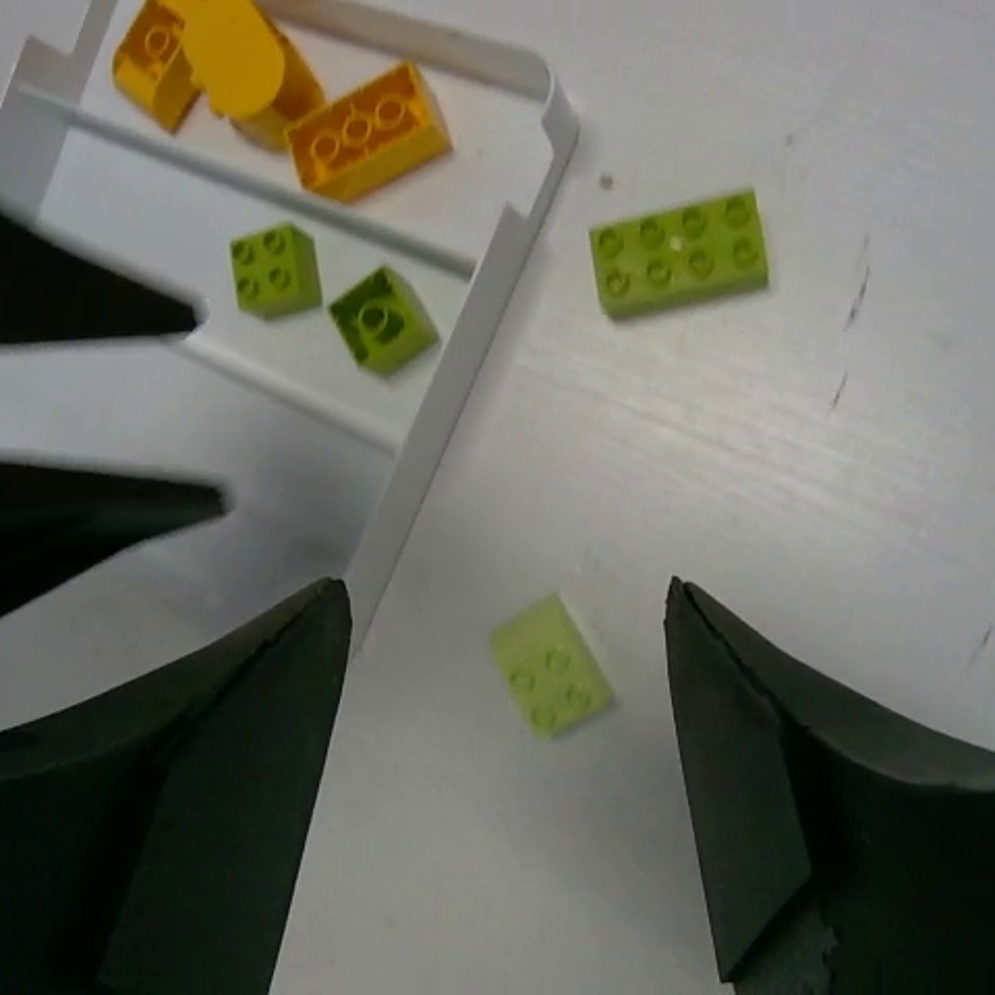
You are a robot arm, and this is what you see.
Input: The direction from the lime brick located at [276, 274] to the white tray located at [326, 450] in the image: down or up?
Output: down
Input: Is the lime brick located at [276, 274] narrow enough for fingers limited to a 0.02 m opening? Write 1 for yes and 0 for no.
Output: 0
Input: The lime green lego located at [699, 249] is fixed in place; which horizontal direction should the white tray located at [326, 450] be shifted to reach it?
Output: right
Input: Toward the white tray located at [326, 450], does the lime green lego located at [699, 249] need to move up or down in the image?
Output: down
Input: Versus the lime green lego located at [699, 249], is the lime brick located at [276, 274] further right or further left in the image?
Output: left
